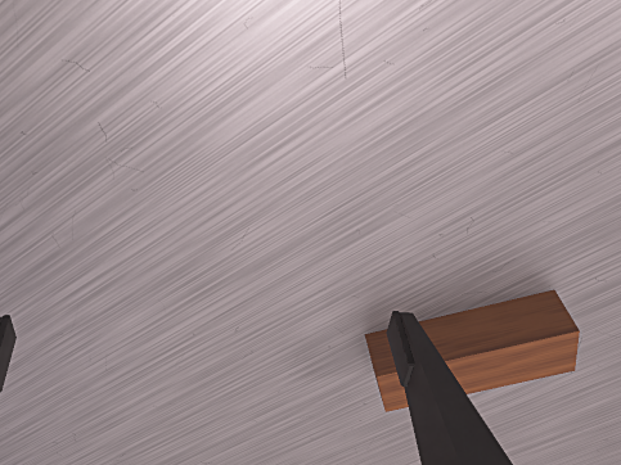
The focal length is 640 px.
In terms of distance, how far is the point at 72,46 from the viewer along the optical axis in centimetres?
20.7

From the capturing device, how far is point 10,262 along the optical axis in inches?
10.58

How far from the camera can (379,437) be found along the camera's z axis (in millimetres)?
420

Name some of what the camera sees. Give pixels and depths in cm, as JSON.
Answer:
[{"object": "block", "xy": [489, 346], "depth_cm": 32.5}]

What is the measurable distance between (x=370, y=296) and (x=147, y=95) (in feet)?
0.50

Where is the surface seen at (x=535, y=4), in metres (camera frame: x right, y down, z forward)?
(0.076, -0.078, 0.229)

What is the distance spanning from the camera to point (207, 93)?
229 millimetres

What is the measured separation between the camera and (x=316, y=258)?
29.8cm

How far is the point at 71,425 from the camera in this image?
0.36 m

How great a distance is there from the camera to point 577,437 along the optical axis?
45.6cm

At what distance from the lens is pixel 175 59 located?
0.22 metres

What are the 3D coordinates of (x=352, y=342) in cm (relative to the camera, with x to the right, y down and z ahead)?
(2.1, 5.8, 34.6)
